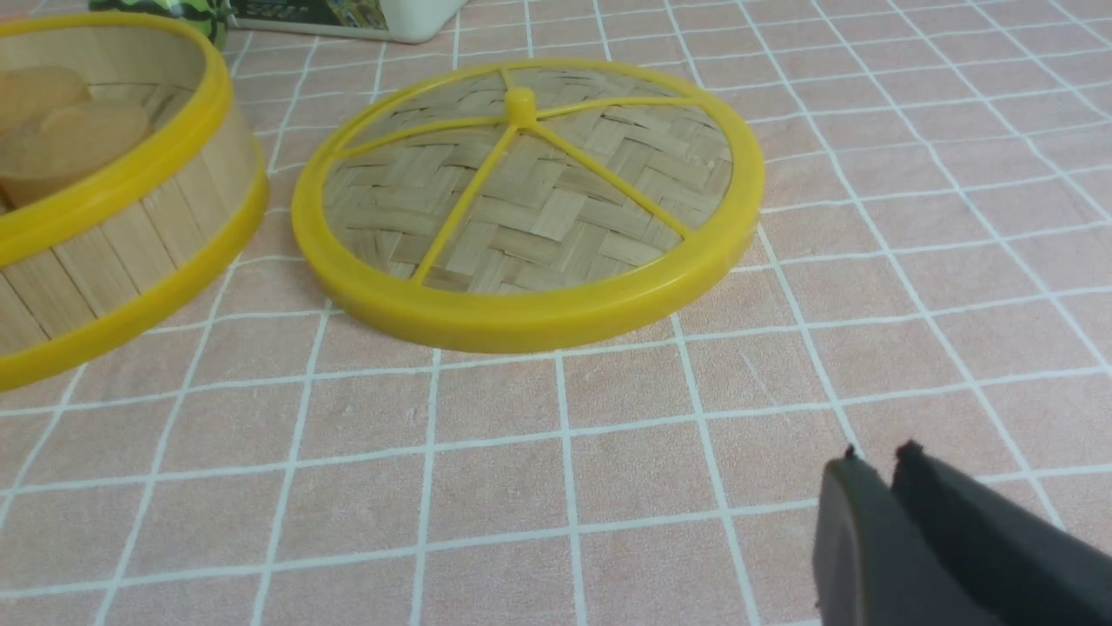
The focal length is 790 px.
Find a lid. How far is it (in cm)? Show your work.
Location: (531, 200)
Edges: (294, 232), (763, 180)
Size in pixels = √((763 − 294)² + (232 − 180)²) = 472 px
Physical size ≈ 21.2 cm
Depth = focal length × physical size / size in pixels = 790 × 21.2 / 472 = 35.5 cm
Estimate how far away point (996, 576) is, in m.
0.082
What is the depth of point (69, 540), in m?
0.263
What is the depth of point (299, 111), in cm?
47.1
